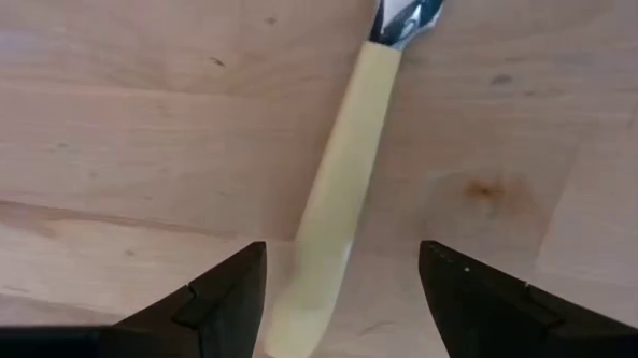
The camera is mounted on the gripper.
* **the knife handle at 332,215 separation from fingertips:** 12 mm
